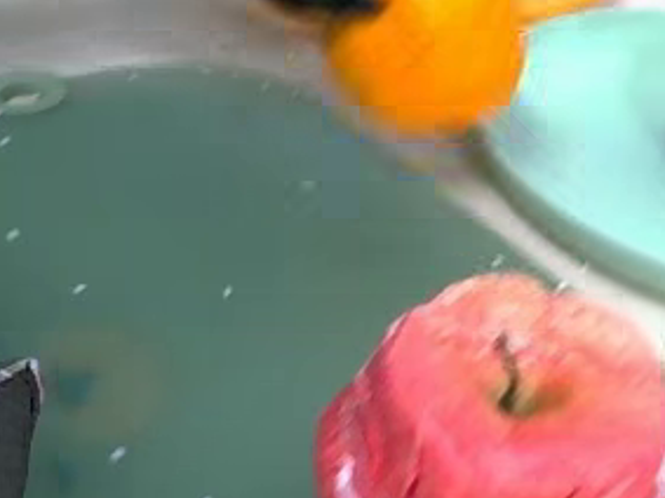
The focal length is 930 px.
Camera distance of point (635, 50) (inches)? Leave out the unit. 17.0
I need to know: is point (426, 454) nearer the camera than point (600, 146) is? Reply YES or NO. YES
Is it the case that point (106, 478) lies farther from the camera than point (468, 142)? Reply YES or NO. NO
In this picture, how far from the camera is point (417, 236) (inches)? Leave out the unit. 12.5
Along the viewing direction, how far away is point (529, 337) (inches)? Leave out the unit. 7.3
